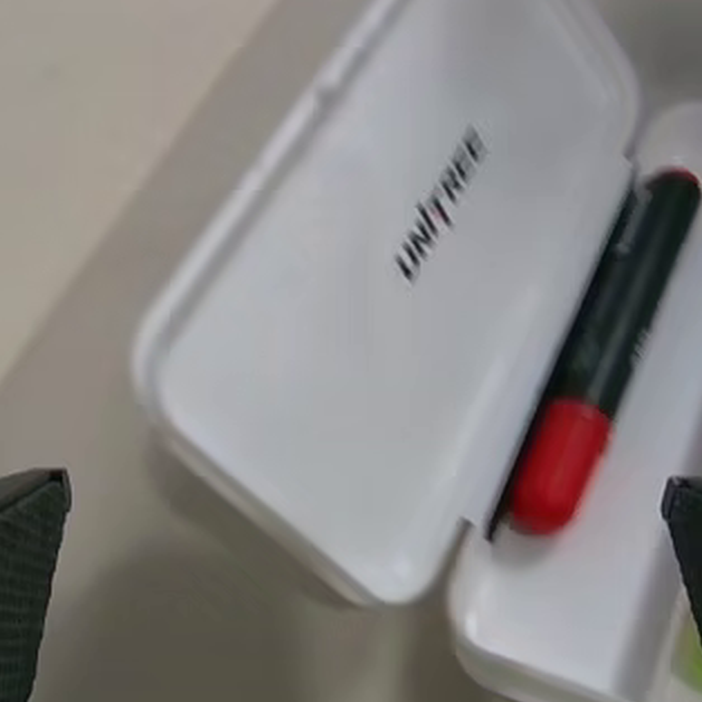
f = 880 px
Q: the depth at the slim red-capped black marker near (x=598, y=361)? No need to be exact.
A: 0.19 m
